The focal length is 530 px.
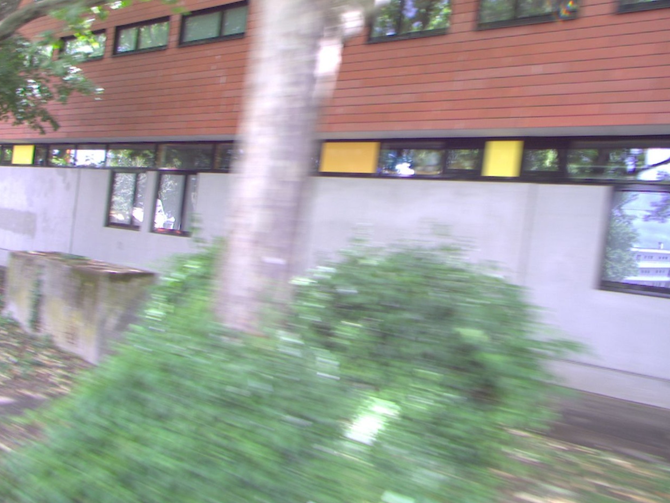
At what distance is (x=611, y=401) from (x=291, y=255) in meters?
6.21

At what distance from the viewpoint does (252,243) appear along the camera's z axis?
3283 mm

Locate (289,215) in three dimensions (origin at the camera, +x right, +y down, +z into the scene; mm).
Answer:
(-285, -212, 3347)

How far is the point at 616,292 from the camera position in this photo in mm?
7719

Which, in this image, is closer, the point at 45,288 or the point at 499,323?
the point at 499,323

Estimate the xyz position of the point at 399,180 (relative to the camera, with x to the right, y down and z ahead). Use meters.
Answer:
(1.22, -1.26, 9.93)

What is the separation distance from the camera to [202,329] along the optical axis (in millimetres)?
3705

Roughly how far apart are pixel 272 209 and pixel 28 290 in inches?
189

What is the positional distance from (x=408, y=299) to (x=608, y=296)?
5278mm

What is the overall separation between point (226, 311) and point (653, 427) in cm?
562

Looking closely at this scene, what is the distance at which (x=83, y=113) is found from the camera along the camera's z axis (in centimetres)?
1500

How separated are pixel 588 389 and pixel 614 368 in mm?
491

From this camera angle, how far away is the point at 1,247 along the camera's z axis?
18158 millimetres

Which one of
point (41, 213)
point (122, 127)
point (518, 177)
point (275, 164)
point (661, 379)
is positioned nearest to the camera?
point (275, 164)

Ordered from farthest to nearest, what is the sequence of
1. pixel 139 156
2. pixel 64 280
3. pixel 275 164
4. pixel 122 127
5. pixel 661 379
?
pixel 139 156
pixel 122 127
pixel 661 379
pixel 64 280
pixel 275 164

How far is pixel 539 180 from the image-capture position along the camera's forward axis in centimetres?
857

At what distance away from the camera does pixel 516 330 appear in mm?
3574

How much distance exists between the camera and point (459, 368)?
373 cm

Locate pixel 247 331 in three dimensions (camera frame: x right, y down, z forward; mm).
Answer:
(-536, 477, 3277)

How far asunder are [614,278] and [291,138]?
6508mm

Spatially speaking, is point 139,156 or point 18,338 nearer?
point 18,338

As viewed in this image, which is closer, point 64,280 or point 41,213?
point 64,280

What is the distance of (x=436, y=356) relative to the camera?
3.74 m
